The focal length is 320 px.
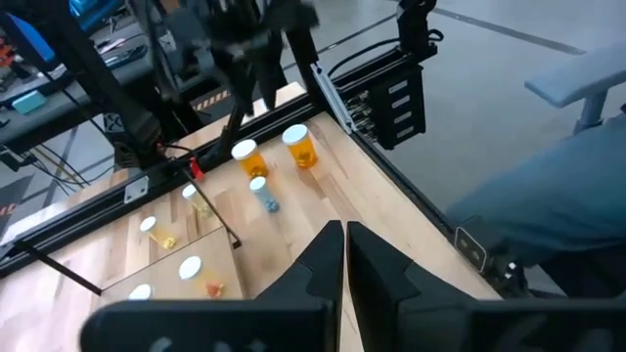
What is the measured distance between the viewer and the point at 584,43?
6.035 ft

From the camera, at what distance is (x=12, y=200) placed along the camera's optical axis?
262.2cm

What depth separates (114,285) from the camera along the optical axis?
1.459ft

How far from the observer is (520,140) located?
149.3cm

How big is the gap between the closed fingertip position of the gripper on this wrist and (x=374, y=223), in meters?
0.340

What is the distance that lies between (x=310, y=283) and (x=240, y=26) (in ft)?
1.060

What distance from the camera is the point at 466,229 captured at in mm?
336

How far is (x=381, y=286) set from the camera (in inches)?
2.55

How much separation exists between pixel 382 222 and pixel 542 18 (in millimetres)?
2532

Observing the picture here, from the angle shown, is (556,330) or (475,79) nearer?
(556,330)

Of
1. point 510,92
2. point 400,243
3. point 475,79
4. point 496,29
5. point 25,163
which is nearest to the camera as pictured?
point 400,243

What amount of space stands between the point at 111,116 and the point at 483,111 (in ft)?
5.669

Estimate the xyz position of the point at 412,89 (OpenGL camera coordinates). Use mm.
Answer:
(215, 200, -705)

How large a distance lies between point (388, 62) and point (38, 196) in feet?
10.089

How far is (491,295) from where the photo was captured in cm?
33.4

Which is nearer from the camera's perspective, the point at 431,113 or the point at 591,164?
the point at 591,164

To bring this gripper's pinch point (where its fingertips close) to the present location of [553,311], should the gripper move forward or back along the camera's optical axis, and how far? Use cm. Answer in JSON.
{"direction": "back", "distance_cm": 7.5}

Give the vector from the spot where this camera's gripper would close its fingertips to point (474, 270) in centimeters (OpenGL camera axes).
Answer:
(17.0, -8.5, -24.7)

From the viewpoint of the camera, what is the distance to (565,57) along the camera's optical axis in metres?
1.803

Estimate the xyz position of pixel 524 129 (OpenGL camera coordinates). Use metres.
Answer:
(1.018, 0.241, -1.529)

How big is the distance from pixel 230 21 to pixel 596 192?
2.246ft

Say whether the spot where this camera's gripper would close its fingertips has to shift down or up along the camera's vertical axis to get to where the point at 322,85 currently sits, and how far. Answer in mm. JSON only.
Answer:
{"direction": "up", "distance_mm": 196}

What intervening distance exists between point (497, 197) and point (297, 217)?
427 mm

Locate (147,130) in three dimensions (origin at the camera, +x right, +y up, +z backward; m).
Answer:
(-0.303, 0.087, -0.567)

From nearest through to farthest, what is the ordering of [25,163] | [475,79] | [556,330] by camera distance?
[556,330] < [25,163] < [475,79]

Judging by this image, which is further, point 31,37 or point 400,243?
point 31,37

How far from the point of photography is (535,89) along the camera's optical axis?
683 millimetres
